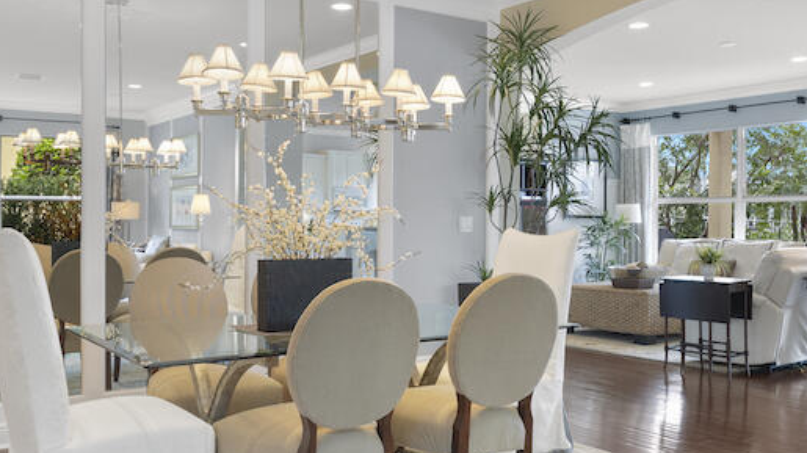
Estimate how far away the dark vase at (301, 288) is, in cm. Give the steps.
Edge pixels: (256, 274), (353, 274)
Real size ≈ 35.6 cm
Size in the image = 353 - 256 = 97 px
Focal length ≈ 880 px
Distance = focal length × real size / size in the image = 880 × 35.6 / 97 = 323.0 cm
